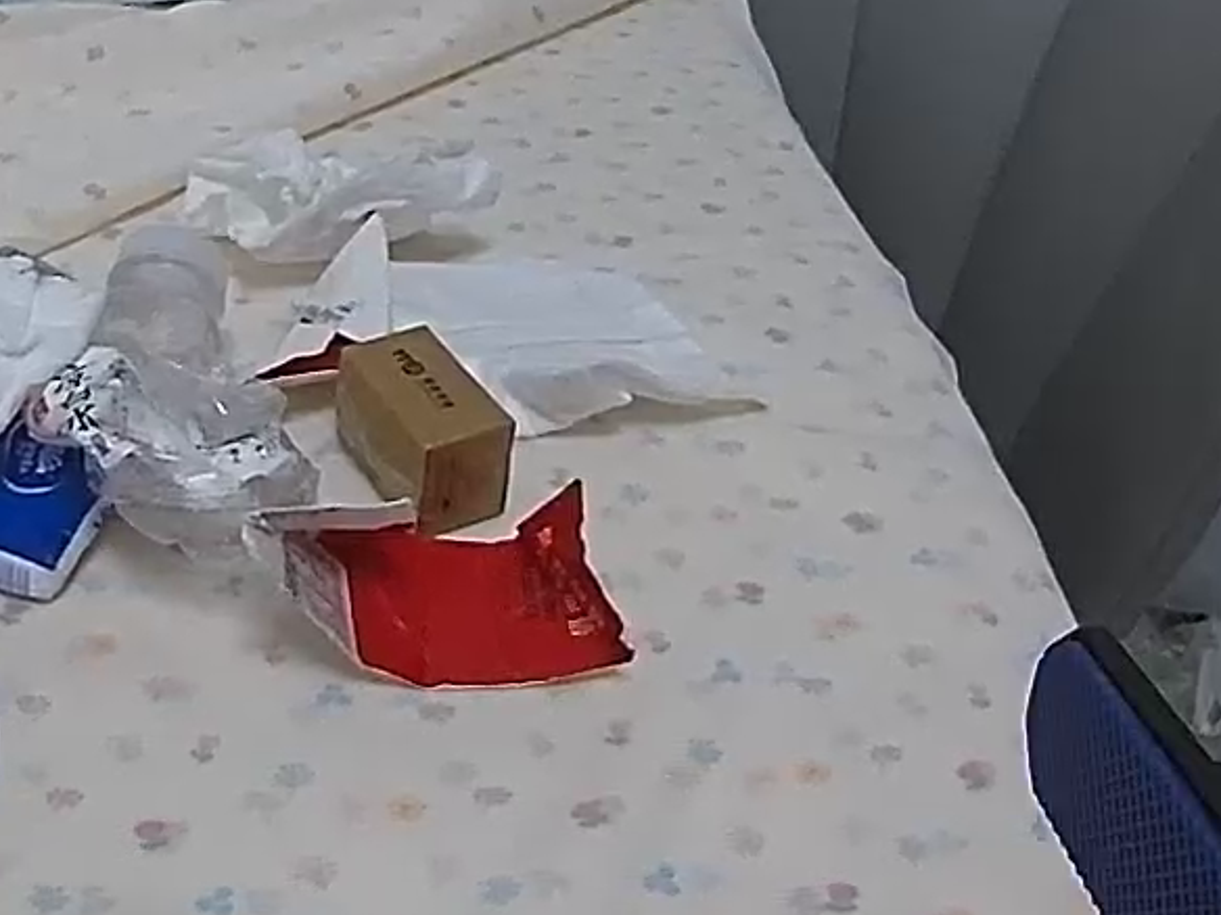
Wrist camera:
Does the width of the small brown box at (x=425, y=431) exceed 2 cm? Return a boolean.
True
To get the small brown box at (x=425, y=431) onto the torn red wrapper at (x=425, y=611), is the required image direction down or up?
Down
